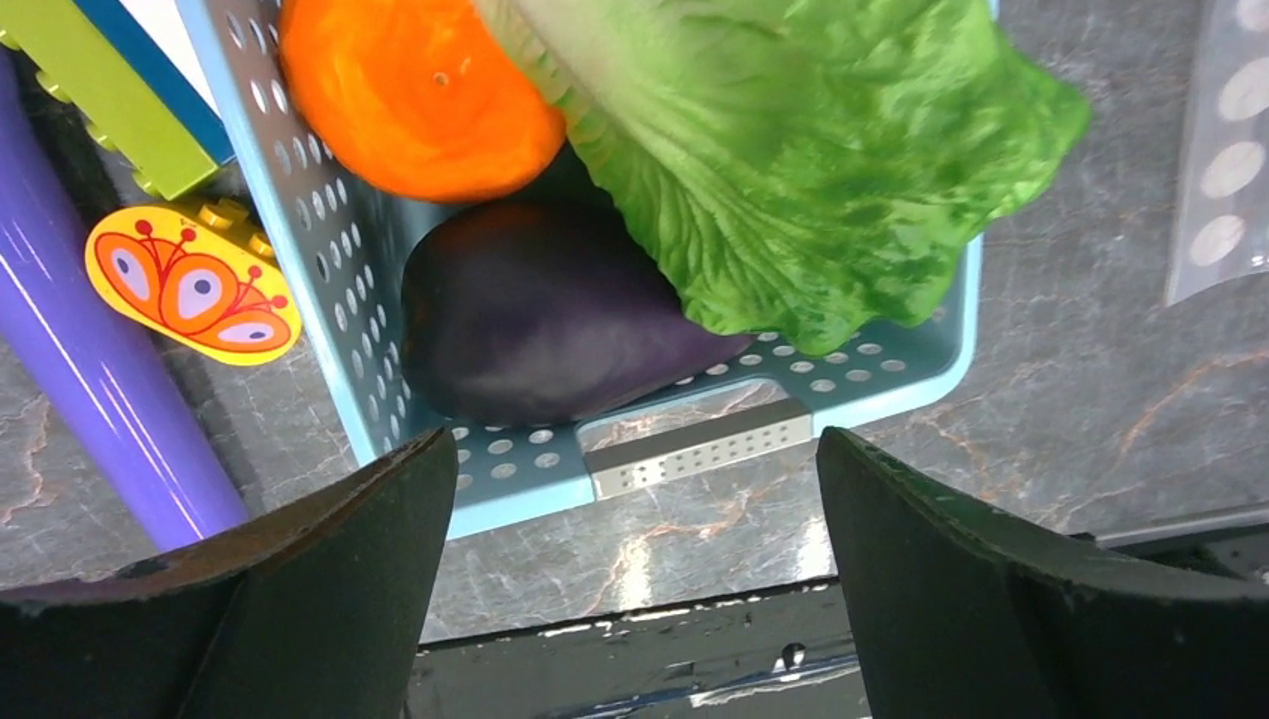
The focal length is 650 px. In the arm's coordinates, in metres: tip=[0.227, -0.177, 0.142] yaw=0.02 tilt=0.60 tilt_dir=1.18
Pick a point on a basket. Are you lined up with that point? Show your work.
Basket: at (346, 231)
Spot straight below the gripper: (588, 358)
Error right in the image ≈ -0.071 m
Error up in the image ≈ 0.038 m
Image right, in the arm's axes = (cos(yaw), sin(yaw)) = (cos(0.02), sin(0.02)) = (1.000, 0.020)
Image up, in the arm's axes = (-sin(yaw), cos(yaw)) = (-0.020, 1.000)
Move = error right × image right + error up × image up = -0.071 × (1.000, 0.020) + 0.038 × (-0.020, 1.000) = (-0.072, 0.037) m
New position = tip + move = (0.227, -0.177) + (-0.072, 0.037) = (0.155, -0.140) m
Distance to move = √((-0.072)² + 0.037²) = 0.081 m
Lined up (within 0.02 m)? 0.081 ≥ 0.02, so no
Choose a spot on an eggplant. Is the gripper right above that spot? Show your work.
Eggplant: at (552, 333)
Spot straight below the gripper: (588, 358)
Error right in the image ≈ -0.011 m
Error up in the image ≈ 0.009 m
Image right, in the arm's axes = (cos(yaw), sin(yaw)) = (cos(0.02), sin(0.02)) = (1.000, 0.020)
Image up, in the arm's axes = (-sin(yaw), cos(yaw)) = (-0.020, 1.000)
Move = error right × image right + error up × image up = -0.011 × (1.000, 0.020) + 0.009 × (-0.020, 1.000) = (-0.011, 0.009) m
New position = tip + move = (0.227, -0.177) + (-0.011, 0.009) = (0.216, -0.168) m
Distance to move = √((-0.011)² + 0.009²) = 0.014 m
Lined up (within 0.02 m)? 0.014 < 0.02, so yes
